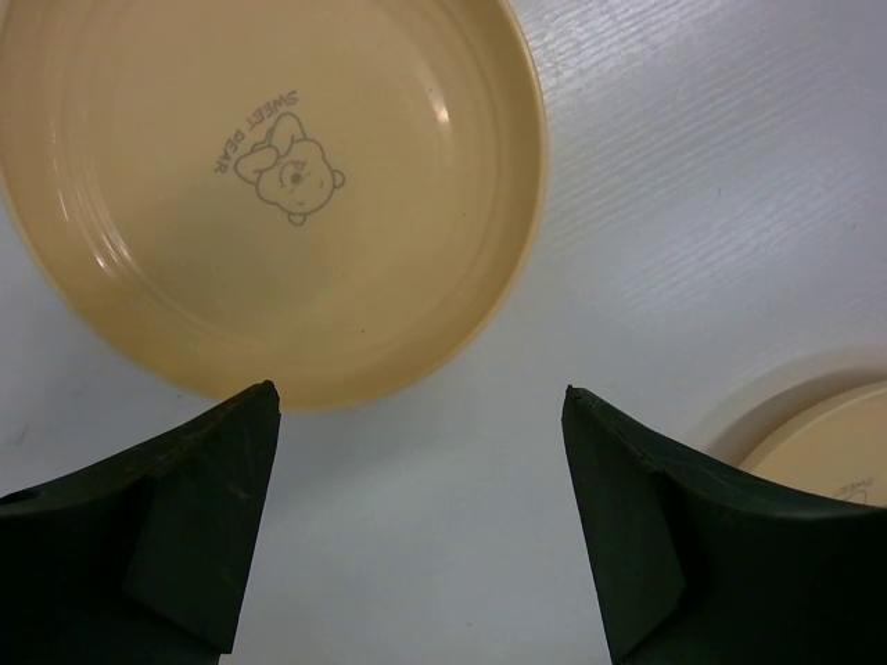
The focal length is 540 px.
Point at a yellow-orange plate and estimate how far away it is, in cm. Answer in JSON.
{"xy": [287, 193], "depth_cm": 22.1}
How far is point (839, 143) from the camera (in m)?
0.236
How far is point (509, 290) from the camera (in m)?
0.221
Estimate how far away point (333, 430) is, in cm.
26.1
